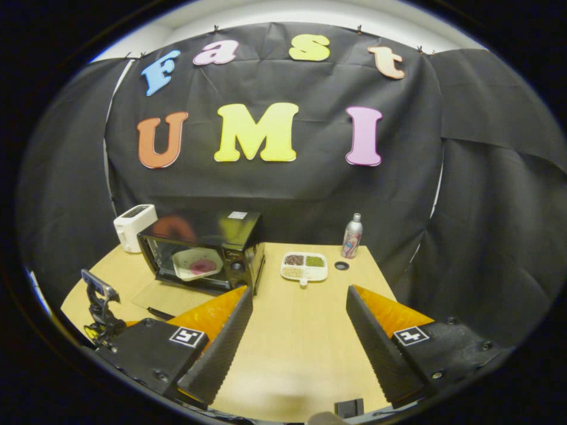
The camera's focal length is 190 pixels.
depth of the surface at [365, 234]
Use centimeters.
Roughly 80.7 cm.
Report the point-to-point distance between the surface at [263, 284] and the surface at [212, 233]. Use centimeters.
Roughly 23.8 cm.
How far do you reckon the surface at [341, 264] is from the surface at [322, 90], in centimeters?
Roughly 80.2 cm.
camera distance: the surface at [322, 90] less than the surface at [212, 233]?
No.
